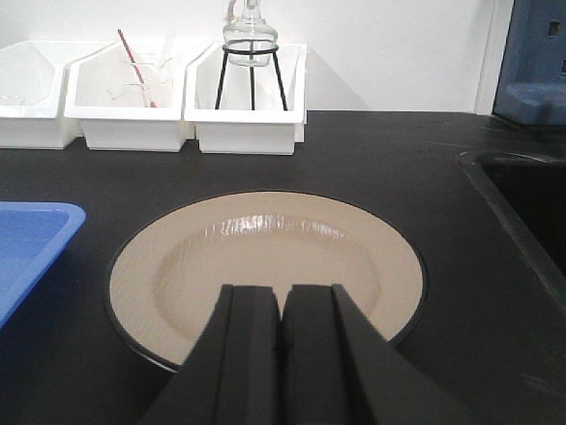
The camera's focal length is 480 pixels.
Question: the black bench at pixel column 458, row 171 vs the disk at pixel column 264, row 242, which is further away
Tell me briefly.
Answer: The black bench.

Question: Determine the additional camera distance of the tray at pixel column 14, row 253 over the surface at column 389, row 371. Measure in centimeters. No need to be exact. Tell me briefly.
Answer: Close to 36 centimeters.

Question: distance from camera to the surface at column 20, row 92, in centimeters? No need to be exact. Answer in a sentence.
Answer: It's about 74 centimeters away.

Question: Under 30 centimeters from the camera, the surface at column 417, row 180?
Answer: No.

